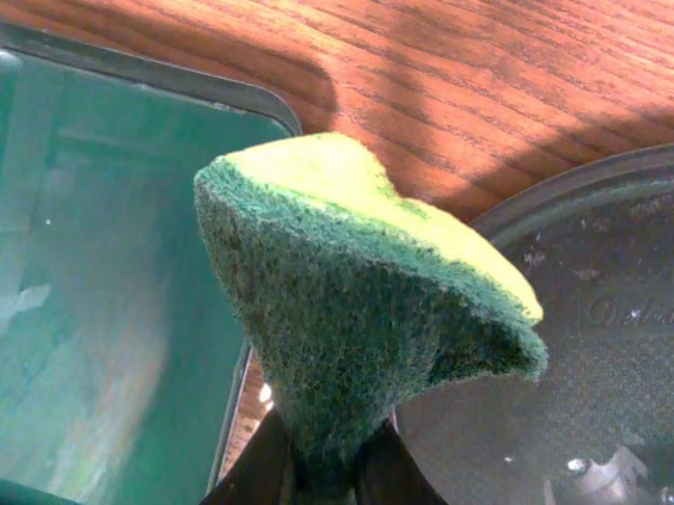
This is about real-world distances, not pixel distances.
The distance of pixel (179, 379) from pixel (431, 191) is about 162 millimeters.
With pixel (302, 237) set to zero depth, pixel (170, 296) sits at 164 millimeters.
Looking through the camera, pixel (431, 191) is about 220 millimeters away.
The direct distance between pixel (108, 299) and pixel (302, 237) works out to 203 millimeters.
From the viewpoint of this photo, pixel (570, 296) is 220 millimeters away.
In camera coordinates, pixel (108, 299) has a depth of 234 millimeters.
